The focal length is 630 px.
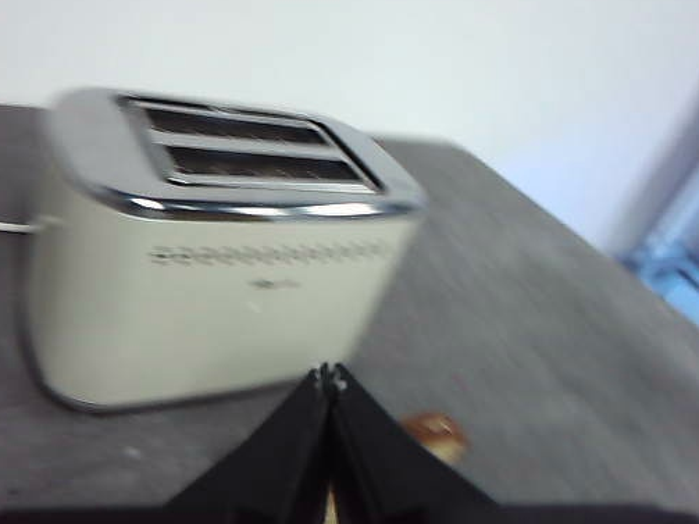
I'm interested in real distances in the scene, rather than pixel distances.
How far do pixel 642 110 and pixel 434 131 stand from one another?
20.15 inches

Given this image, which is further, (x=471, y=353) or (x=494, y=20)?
(x=494, y=20)

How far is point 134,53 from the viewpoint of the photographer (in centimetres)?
77.5

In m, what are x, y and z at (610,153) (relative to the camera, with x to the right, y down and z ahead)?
(0.555, -0.231, 1.366)

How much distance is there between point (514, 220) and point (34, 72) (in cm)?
67.8

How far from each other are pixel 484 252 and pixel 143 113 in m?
0.526

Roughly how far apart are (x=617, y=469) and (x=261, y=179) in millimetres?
416

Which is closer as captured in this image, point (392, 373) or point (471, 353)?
point (392, 373)

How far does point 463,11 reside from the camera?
0.979m

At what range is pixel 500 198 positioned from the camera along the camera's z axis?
1017 mm

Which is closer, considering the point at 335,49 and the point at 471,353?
the point at 471,353

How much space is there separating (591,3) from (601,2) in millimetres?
22

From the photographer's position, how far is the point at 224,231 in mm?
358

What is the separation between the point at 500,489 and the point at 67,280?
357 mm

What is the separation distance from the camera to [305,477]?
95 millimetres

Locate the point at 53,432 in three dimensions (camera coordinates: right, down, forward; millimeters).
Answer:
(-192, 111, 406)

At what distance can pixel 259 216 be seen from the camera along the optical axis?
36.5 centimetres

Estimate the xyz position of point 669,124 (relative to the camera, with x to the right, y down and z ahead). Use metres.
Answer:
(0.690, -0.298, 1.393)

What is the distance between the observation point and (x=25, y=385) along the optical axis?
1.403 feet

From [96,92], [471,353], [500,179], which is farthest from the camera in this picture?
[500,179]

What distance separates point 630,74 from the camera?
1.243 metres

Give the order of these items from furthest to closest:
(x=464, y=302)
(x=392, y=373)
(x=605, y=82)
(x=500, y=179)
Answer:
(x=605, y=82) > (x=500, y=179) > (x=464, y=302) > (x=392, y=373)

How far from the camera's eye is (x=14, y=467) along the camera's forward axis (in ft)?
1.241
